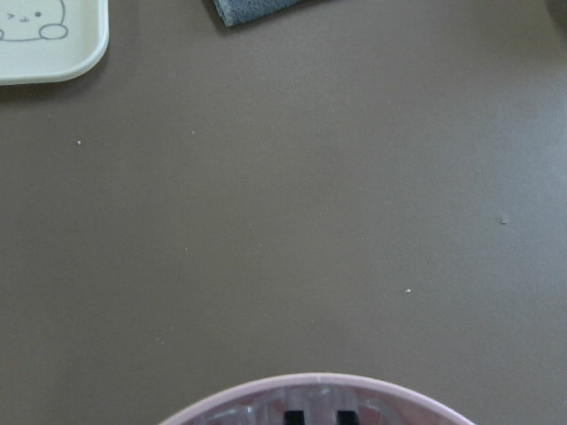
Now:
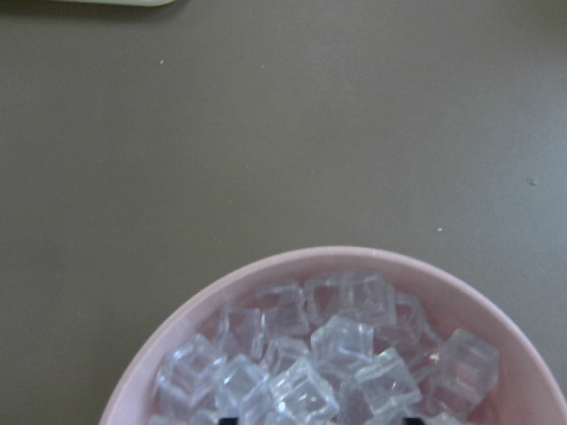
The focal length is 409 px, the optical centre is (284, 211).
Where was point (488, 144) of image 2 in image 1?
[449, 186]
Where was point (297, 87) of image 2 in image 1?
[233, 150]
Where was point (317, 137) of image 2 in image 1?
[261, 204]
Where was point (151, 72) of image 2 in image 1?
[67, 155]
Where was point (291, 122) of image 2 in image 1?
[230, 191]
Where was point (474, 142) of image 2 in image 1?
[434, 186]
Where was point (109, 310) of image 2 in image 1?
out of view
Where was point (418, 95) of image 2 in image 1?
[367, 142]
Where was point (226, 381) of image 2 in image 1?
out of view
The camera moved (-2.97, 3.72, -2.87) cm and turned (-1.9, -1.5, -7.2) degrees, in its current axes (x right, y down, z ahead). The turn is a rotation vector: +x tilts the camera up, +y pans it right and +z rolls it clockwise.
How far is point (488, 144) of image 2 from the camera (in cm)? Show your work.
Same point in image 1: (449, 186)
Lens distortion: small
Without the rotation = (449, 186) rotated by (1.9, 1.5, 7.2) degrees = (465, 194)
Disparity in y = 194 - 144 = 50 px
Pixels from centre = 194 - 211 = -17 px
Depth = (focal length × move down - pixels from centre × move ahead) / disparity = (409 × 3.72 - (-17) × (-2.87)) / 50 = (1521.48 - 48.79) / 50 = 1472.69 / 50 = 29.5 cm
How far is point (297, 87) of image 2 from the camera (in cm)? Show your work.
Same point in image 1: (233, 150)
Lens distortion: small
Without the rotation = (233, 150) rotated by (1.9, 1.5, 7.2) degrees = (252, 131)
Disparity in x = 252 - 297 = -45 px
Pixels from centre = 252 - 284 = -32 px
Depth = (focal length × move right - pixels from centre × move ahead) / disparity = (409 × (-2.97) - (-32) × (-2.87)) / (-45) = (-1214.73 - 91.84) / (-45) = -1306.57 / (-45) = 29.0 cm
